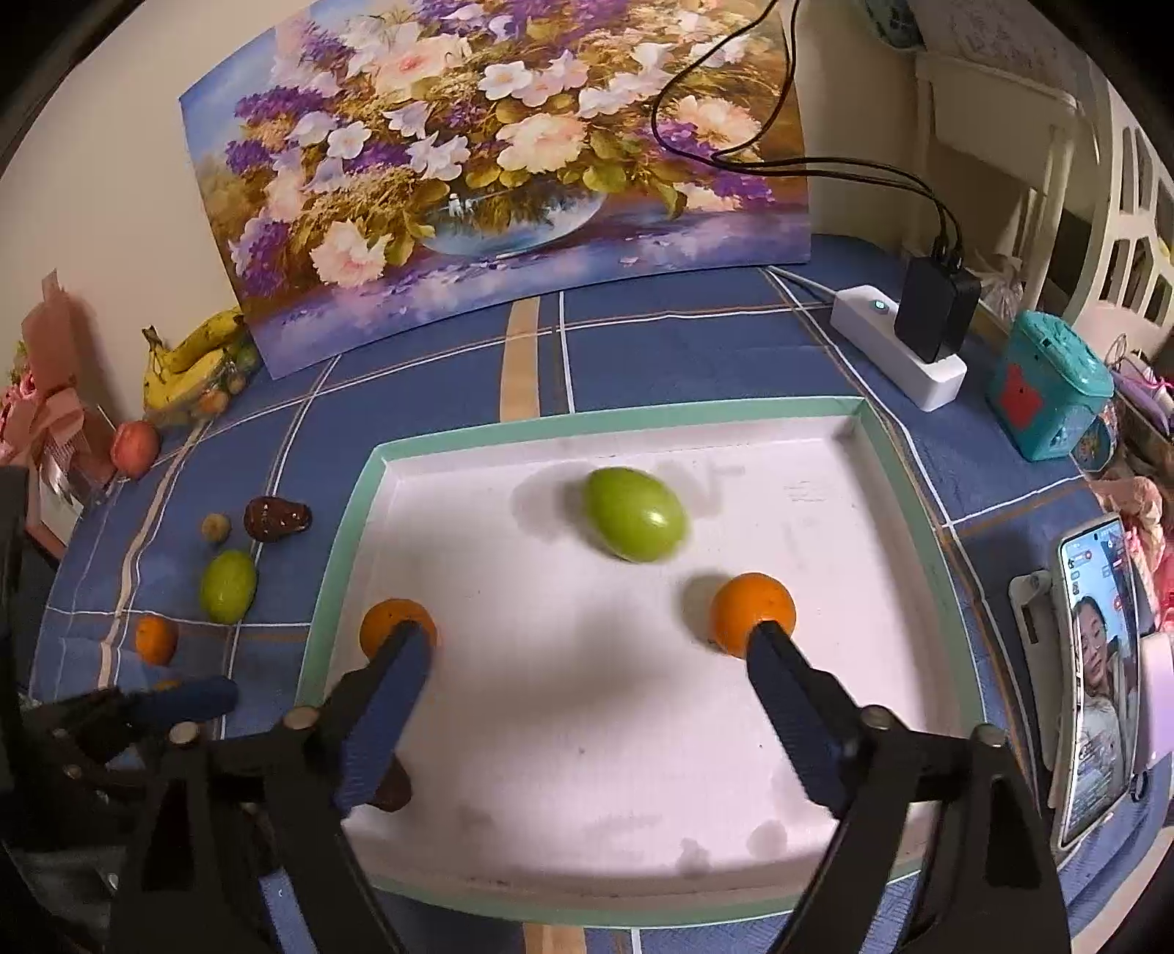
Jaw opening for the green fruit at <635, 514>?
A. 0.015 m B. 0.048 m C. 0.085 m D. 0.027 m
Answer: B
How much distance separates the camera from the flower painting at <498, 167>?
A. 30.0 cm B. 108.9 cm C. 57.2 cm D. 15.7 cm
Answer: A
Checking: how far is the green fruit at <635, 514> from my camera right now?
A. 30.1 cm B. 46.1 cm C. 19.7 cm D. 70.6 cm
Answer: C
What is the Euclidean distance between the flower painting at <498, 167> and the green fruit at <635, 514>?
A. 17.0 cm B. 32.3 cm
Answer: B
